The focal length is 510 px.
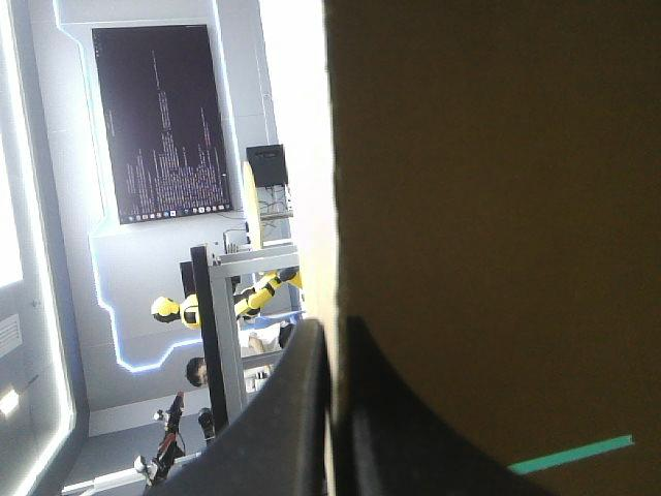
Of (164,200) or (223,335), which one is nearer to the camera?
(223,335)

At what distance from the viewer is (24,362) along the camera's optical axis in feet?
14.984

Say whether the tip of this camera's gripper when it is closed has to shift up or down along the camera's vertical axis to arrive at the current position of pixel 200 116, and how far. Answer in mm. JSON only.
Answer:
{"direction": "up", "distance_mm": 1191}

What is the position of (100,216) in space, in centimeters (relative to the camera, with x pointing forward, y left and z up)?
(544.6, 239.5, 6.0)

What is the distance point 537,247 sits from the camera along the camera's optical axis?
0.109 m

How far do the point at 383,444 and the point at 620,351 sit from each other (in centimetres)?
7.8

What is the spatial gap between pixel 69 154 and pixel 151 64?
1272 mm

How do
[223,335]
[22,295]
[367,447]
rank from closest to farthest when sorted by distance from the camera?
[367,447]
[223,335]
[22,295]

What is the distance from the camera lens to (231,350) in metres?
1.695

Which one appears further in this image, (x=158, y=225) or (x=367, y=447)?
(x=158, y=225)

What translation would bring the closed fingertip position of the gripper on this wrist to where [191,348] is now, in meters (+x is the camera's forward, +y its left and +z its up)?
(5.528, 1.491, -1.365)

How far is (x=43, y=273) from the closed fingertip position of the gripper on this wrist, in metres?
5.642

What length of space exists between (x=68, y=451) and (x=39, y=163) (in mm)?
2801

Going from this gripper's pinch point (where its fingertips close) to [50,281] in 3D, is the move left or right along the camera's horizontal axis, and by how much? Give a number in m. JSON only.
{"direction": "left", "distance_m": 2.704}

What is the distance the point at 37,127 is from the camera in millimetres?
5173

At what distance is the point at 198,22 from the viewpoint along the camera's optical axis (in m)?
5.584

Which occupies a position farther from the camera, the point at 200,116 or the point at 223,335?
the point at 200,116

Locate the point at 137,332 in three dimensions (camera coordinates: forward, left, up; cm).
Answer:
(553.9, 203.6, -118.8)

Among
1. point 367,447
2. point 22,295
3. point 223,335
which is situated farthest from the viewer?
point 22,295

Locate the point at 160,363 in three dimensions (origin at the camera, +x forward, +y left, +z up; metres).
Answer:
(5.597, 1.810, -1.539)

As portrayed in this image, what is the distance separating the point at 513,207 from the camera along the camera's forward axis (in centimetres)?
10.6

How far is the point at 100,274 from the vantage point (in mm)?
5455

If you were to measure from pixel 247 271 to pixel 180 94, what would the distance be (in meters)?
4.317

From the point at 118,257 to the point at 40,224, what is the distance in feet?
2.654

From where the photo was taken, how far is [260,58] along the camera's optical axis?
5.703 m

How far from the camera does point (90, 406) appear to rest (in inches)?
215.64

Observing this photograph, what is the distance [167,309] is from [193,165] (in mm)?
2534
